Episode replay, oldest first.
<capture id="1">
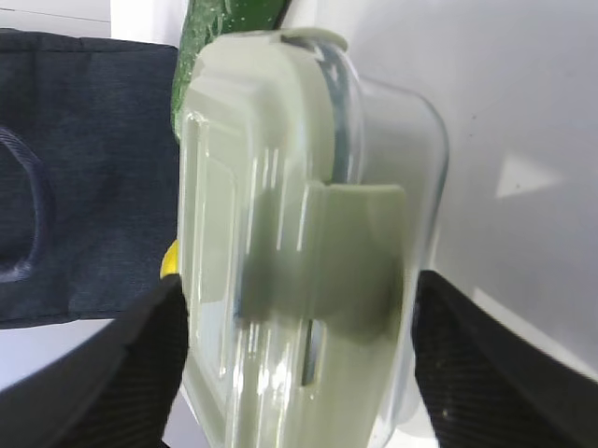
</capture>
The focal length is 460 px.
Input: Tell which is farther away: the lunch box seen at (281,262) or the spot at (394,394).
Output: the spot at (394,394)
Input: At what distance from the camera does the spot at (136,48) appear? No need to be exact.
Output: 38 centimetres
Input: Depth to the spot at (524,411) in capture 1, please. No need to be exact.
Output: 6 centimetres
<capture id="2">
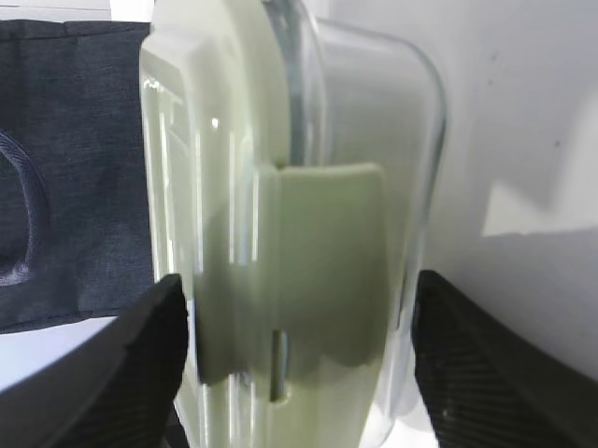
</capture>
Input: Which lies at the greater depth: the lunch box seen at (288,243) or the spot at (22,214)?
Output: the spot at (22,214)
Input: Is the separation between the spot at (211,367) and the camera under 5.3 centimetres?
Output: no
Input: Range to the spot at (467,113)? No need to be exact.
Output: 11 centimetres
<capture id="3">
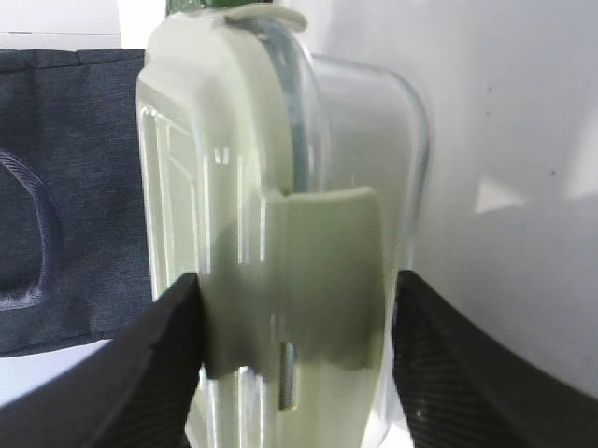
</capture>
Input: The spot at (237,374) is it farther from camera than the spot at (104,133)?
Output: no
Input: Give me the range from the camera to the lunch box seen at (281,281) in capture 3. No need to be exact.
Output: 8 centimetres
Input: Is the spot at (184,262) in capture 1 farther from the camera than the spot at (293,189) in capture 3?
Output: yes
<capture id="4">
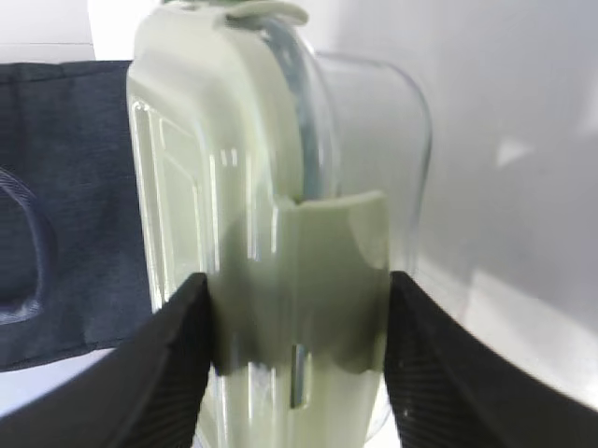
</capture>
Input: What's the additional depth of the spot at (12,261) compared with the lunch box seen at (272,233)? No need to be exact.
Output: 24 centimetres
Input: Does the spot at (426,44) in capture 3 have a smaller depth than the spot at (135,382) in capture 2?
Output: no
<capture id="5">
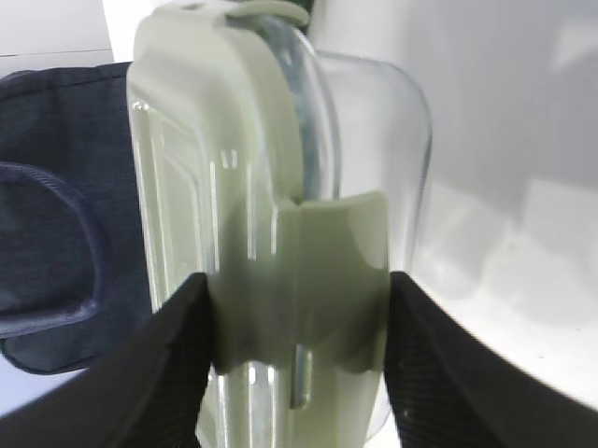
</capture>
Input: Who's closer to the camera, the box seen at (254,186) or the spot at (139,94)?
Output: the box seen at (254,186)
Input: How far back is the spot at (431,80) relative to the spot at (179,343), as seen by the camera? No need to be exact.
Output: 7 centimetres
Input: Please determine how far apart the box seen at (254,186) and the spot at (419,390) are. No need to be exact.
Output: 5 centimetres
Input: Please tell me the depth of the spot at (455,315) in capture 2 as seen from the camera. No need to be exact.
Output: 9 centimetres
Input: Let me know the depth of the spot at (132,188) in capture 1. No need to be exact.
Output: 37 centimetres
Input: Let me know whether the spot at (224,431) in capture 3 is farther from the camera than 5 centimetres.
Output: yes
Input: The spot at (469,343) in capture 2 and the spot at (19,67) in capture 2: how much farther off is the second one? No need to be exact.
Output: 25 centimetres
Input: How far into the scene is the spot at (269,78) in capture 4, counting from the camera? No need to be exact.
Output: 9 centimetres
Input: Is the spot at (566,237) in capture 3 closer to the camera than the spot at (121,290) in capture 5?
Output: yes
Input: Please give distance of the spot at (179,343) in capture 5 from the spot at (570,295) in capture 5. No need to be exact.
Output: 11 centimetres
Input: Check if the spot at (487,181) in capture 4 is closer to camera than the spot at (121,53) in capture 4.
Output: yes
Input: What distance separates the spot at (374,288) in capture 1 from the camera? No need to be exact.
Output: 11 centimetres
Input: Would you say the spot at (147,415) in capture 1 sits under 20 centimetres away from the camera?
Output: yes
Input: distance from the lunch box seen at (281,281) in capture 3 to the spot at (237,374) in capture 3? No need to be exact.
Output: 3 centimetres
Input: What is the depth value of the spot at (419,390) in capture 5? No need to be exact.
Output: 9 centimetres
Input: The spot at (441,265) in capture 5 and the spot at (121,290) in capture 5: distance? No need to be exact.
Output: 26 centimetres
